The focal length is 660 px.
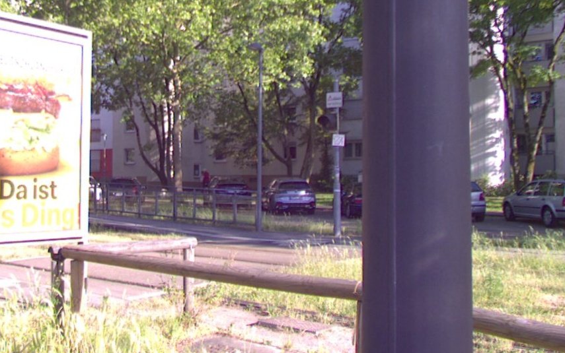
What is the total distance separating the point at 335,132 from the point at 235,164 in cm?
761

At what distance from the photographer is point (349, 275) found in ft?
29.4

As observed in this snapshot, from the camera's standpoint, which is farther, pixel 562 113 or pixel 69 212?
pixel 562 113

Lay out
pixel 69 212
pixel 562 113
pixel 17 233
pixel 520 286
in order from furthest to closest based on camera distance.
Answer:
pixel 562 113 > pixel 520 286 > pixel 69 212 > pixel 17 233

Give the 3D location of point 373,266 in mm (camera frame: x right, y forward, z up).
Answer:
(1316, 10251, -1314)

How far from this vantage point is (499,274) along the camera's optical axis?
9728 millimetres

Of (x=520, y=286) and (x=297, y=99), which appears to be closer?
(x=520, y=286)

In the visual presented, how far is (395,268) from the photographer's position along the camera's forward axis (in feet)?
33.3

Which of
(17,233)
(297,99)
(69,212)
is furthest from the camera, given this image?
(297,99)

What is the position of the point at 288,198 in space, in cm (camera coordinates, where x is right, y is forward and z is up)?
(16, 2626, -85)

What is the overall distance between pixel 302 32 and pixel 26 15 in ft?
79.1

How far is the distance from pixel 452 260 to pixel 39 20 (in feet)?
25.9

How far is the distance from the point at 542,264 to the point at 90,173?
744 centimetres

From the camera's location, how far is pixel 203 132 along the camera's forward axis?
47.5m

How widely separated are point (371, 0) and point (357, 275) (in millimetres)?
7036

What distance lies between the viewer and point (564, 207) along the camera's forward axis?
20.9 m

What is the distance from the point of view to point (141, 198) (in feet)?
62.6

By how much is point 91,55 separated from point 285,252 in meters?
7.30

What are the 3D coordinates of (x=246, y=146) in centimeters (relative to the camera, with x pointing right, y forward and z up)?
(-246, 4419, 199)

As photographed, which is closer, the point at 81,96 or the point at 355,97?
the point at 81,96

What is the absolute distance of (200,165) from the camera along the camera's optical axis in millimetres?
53328

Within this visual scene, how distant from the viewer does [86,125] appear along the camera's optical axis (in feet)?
19.7

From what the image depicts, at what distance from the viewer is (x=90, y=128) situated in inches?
239
